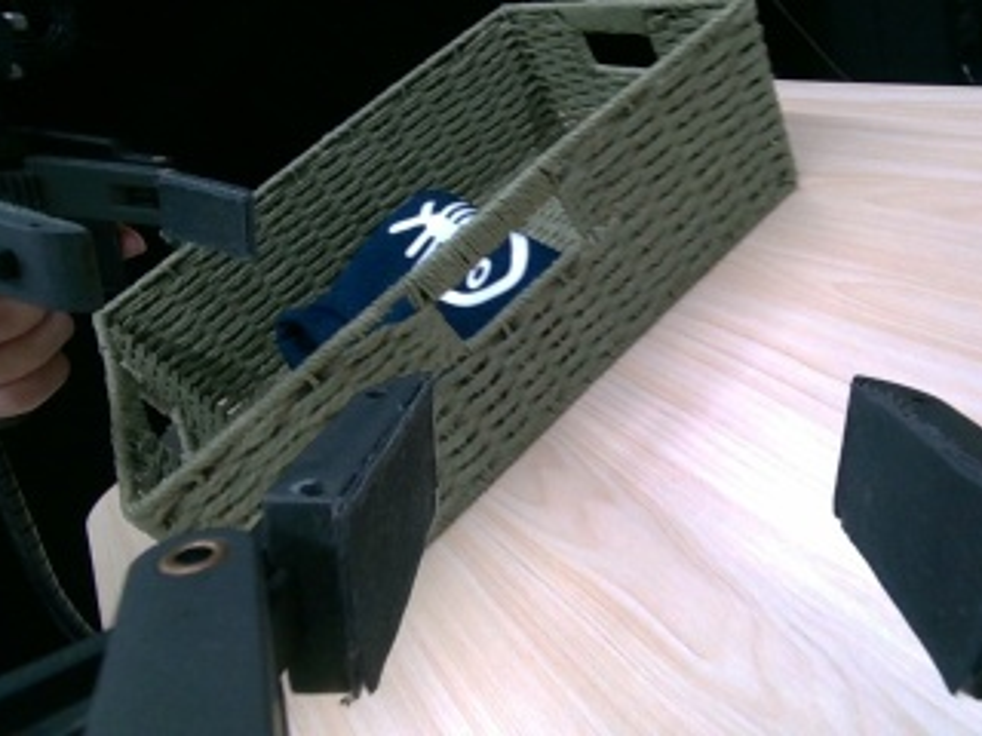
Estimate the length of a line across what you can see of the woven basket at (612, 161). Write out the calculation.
True size ~ 37.4 cm
Opposite edges: (139, 522), (759, 39)
Apparent size = sqrt((759 - 139)**2 + (522 - 39)**2) = 786 px
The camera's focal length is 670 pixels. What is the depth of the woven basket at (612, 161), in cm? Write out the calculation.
Depth = focal length * true size / apparent size = 670 * 37.4 / 786 = 31.9 cm
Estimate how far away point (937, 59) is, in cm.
122.0
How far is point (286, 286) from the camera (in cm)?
50.6
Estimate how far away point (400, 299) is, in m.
0.292
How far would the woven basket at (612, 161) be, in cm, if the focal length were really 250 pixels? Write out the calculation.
Depth = focal length * true size / apparent size = 250 * 37.4 / 786 = 11.9 cm
